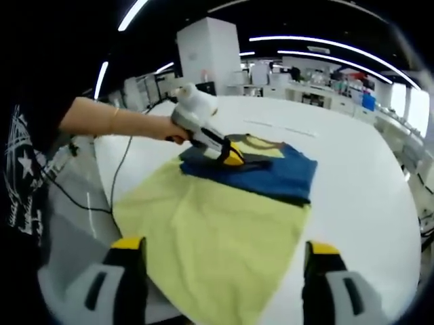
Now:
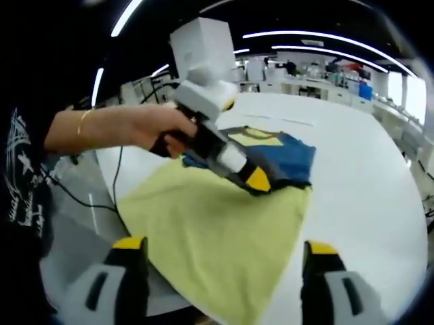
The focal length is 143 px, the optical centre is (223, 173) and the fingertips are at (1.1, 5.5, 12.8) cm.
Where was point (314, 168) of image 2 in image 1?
[315, 184]
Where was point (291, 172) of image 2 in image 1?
[290, 187]
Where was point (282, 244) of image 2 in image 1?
[277, 260]
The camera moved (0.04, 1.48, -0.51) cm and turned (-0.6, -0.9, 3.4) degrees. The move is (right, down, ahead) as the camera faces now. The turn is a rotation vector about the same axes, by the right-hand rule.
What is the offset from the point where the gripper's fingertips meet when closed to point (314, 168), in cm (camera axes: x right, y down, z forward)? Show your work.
Same point in image 1: (315, 184)
Lens distortion: too large to triangulate
Depth by eye: about 25.4 cm
Right of the camera: about 19.1 cm
Down from the camera: about -1.1 cm
Offset = (right, down, depth) - fingertips = (19.1, -1.1, 25.4) - (1.1, 5.5, 12.8) = (18.0, -6.6, 12.6) cm
Between the fingers? no
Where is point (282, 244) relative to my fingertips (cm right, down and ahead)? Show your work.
Same point in image 1: (277, 260)
Lens distortion: too large to triangulate
Depth by eye: about 16.1 cm
Right of the camera: about 7.8 cm
Down from the camera: about 9.3 cm
Offset = (right, down, depth) - fingertips = (7.8, 9.3, 16.1) - (1.1, 5.5, 12.8) = (6.7, 3.8, 3.3) cm
Between the fingers? no
